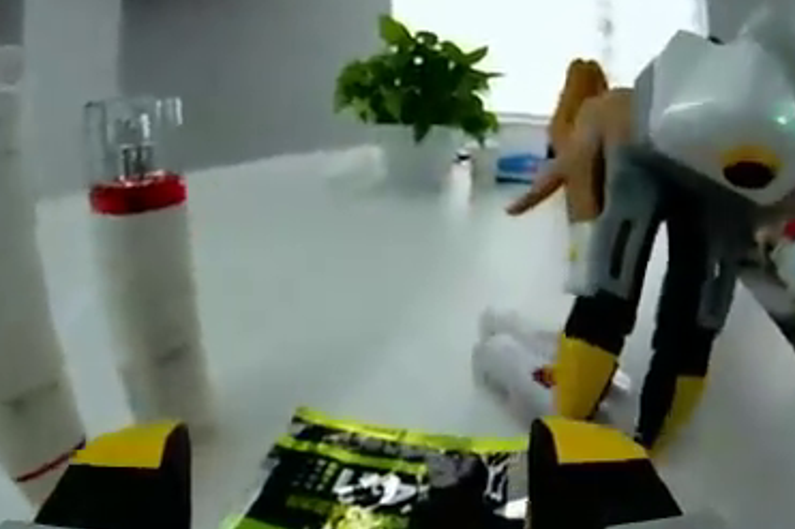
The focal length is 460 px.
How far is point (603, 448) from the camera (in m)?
0.08
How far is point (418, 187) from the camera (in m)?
0.95
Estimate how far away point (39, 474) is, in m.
0.13
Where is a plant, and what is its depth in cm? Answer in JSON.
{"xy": [423, 84], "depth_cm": 93.5}
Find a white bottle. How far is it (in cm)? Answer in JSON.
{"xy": [138, 193], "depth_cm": 17.5}
